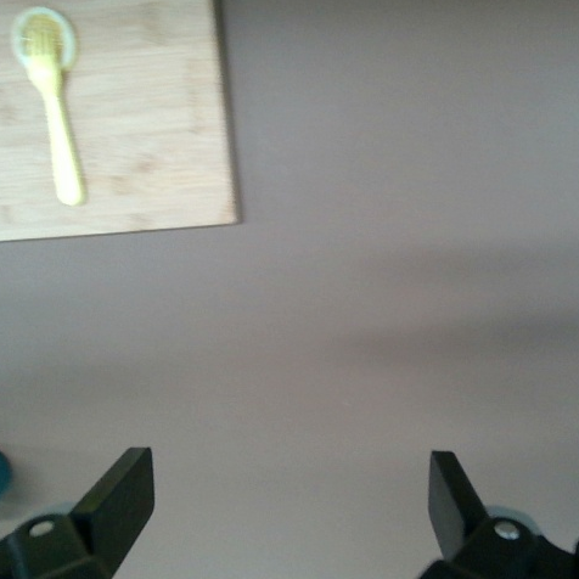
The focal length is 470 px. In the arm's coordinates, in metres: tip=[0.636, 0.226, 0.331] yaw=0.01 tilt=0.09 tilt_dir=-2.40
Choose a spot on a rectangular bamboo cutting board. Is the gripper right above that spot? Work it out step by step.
Rectangular bamboo cutting board: at (145, 93)
Going straight down, the gripper lands at: (334, 291)
Offset right in the image ≈ -0.175 m
Offset up in the image ≈ 0.196 m
Image right, in the arm's axes = (cos(yaw), sin(yaw)) = (cos(0.01), sin(0.01)) = (1.000, 0.010)
Image up, in the arm's axes = (-sin(yaw), cos(yaw)) = (-0.010, 1.000)
Move = offset right · image right + offset up · image up = -0.175 · (1.000, 0.010) + 0.196 · (-0.010, 1.000) = (-0.177, 0.194) m
Goal = tip + move = (0.636, 0.226) + (-0.177, 0.194) = (0.459, 0.420) m
Length of the move = √((-0.177)² + 0.194²) = 0.263 m
Lined up (within 0.02 m)? 0.263 ≥ 0.02, so no
